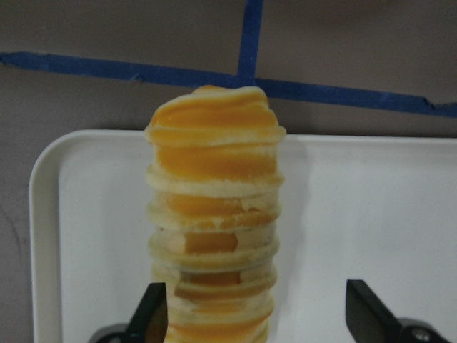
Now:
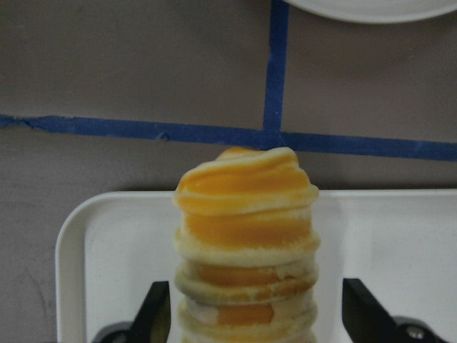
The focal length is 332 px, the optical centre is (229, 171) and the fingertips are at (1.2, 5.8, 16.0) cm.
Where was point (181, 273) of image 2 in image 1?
[152, 205]
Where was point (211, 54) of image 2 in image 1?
out of view
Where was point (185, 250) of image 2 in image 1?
[156, 182]
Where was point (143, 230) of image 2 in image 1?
[116, 169]
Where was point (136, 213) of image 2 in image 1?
[110, 152]
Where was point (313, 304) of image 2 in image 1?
[275, 238]
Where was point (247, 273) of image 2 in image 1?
[213, 203]
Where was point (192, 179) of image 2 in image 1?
[164, 113]
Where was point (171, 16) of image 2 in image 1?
out of view
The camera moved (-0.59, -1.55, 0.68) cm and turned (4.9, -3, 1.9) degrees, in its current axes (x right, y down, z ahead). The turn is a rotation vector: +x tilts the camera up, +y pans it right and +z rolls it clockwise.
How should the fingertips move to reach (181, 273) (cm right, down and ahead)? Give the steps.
Same point in image 1: (152, 205)
Lens distortion: small
With the camera's turn undone = (152, 205) rotated by (-4.9, 3, -1.9) degrees = (171, 236)
Parallax in y = 236 - 273 = -37 px
Pixels from centre = 236 - 171 = 65 px
Depth = (focal length * move down - pixels from centre * move ahead) / parallax = (332 * (-1.55) - 65 * 0.68) / (-37) = (-514.6 - 44.2) / (-37) = -558.8 / (-37) = 15.1 cm
Right of the camera = (x - centre x) * depth / focal length = (181 - 229) * 15.1 / 332 = -2.2 cm
Down from the camera = (y - centre y) * depth / focal length = (273 - 171) * 15.1 / 332 = 4.6 cm
Offset = (right, down, depth) - fingertips = (-2.2, 4.6, 15.1) - (1.2, 5.8, 16.0) = (-3.4, -1.2, -0.9) cm
Would closing now pinch that exact spot? maybe
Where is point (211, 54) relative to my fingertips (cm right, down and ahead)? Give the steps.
Same point in image 1: out of view, so can't triangulate
Depth: about 18.7 cm
Right of the camera = (x - centre x) * depth / focal length = (211 - 229) * 18.7 / 332 = -1.0 cm
Down from the camera = (y - centre y) * depth / focal length = (54 - 171) * 18.7 / 332 = -6.6 cm
Offset = (right, down, depth) - fingertips = (-1.0, -6.6, 18.7) - (1.2, 5.8, 16.0) = (-2.2, -12.4, 2.7) cm
Would closing now pinch that exact spot? no
